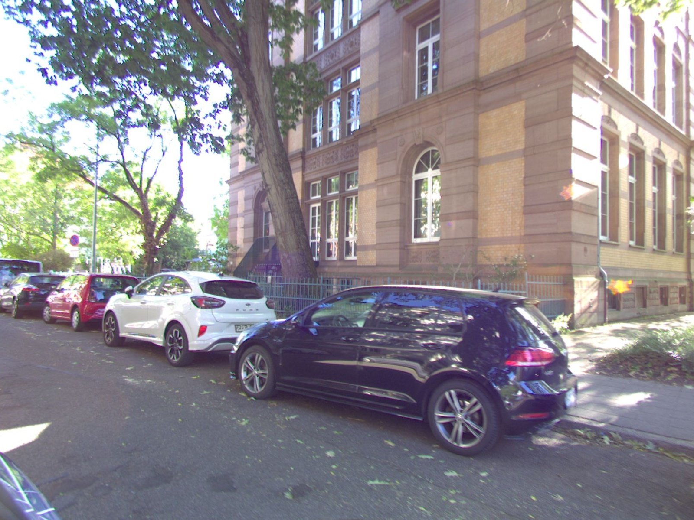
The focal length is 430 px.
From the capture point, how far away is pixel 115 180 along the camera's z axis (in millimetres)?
22293

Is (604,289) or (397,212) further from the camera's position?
(397,212)

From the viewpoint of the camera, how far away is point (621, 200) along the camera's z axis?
40.7 feet

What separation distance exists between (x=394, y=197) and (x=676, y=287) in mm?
10544

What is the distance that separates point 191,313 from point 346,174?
38.8ft

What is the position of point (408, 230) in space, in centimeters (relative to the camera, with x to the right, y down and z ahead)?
(205, -95, 1440)

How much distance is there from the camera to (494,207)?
11.8 m

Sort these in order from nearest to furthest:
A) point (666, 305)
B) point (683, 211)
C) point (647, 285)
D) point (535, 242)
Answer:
point (535, 242), point (647, 285), point (666, 305), point (683, 211)

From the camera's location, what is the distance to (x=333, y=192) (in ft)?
60.0

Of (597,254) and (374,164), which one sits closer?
(597,254)

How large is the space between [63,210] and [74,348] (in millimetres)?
21305

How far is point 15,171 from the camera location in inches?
1338

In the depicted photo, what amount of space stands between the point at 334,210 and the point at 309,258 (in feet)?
21.5

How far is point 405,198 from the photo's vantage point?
14403 mm

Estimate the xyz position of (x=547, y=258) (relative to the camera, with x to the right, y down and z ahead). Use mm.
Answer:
(4947, -53, 10577)

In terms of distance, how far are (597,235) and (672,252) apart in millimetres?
6914

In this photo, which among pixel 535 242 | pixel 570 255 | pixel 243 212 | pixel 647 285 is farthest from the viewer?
pixel 243 212

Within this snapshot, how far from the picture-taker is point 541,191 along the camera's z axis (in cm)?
1080

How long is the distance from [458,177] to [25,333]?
11.3 meters

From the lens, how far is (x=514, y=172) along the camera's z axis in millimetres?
11376

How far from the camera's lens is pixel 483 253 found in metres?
12.1

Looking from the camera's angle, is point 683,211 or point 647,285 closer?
point 647,285

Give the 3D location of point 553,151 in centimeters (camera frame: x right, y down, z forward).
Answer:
(511, -262, 1059)
